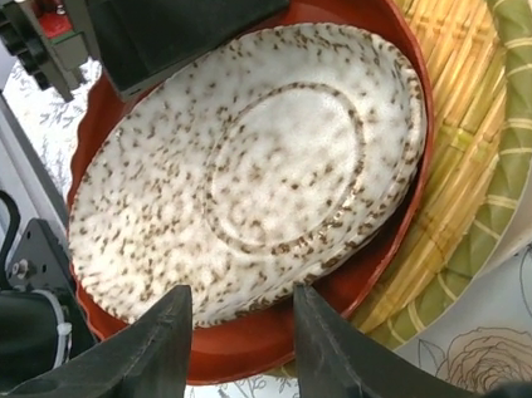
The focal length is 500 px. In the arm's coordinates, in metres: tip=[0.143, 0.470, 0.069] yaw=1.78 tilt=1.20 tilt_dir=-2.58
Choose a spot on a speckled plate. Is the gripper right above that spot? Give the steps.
Speckled plate: pixel (257, 162)
Going straight down, the gripper lands at: (264, 295)
Gap right in the picture ≈ -0.012 m
Gap up in the picture ≈ 0.050 m
Picture right, in the arm's axes = (cos(yaw), sin(yaw)) = (cos(1.78), sin(1.78)) = (-0.208, 0.978)
Picture up, in the arm's axes = (-sin(yaw), cos(yaw)) = (-0.978, -0.208)
Move = gap right × picture right + gap up × picture up = -0.012 × (-0.208, 0.978) + 0.050 × (-0.978, -0.208) = (-0.046, -0.022) m
Target = tip + move = (0.143, 0.470) + (-0.046, -0.022) = (0.097, 0.448) m
Distance to move = √((-0.046)² + (-0.022)²) = 0.051 m
Lined up (within 0.02 m)? 0.051 ≥ 0.02, so no
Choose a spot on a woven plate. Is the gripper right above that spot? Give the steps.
Woven plate: pixel (471, 112)
Going straight down, the gripper lands at: (264, 295)
Gap right in the picture ≈ 0.061 m
Gap up in the picture ≈ 0.050 m
Picture right, in the arm's axes = (cos(yaw), sin(yaw)) = (cos(1.78), sin(1.78)) = (-0.208, 0.978)
Picture up, in the arm's axes = (-sin(yaw), cos(yaw)) = (-0.978, -0.208)
Move = gap right × picture right + gap up × picture up = 0.061 × (-0.208, 0.978) + 0.050 × (-0.978, -0.208) = (-0.062, 0.049) m
Target = tip + move = (0.143, 0.470) + (-0.062, 0.049) = (0.081, 0.519) m
Distance to move = √((-0.062)² + 0.049²) = 0.079 m
Lined up (within 0.02 m)? 0.079 ≥ 0.02, so no
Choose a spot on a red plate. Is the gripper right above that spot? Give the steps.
Red plate: pixel (238, 357)
Going straight down, the gripper lands at: (264, 295)
Gap right in the picture ≈ -0.020 m
Gap up in the picture ≈ -0.021 m
Picture right, in the arm's axes = (cos(yaw), sin(yaw)) = (cos(1.78), sin(1.78)) = (-0.208, 0.978)
Picture up, in the arm's axes = (-sin(yaw), cos(yaw)) = (-0.978, -0.208)
Move = gap right × picture right + gap up × picture up = -0.020 × (-0.208, 0.978) + (-0.021) × (-0.978, -0.208) = (0.025, -0.015) m
Target = tip + move = (0.143, 0.470) + (0.025, -0.015) = (0.168, 0.455) m
Distance to move = √(0.025² + (-0.015)²) = 0.029 m
Lined up (within 0.02 m)? 0.029 ≥ 0.02, so no
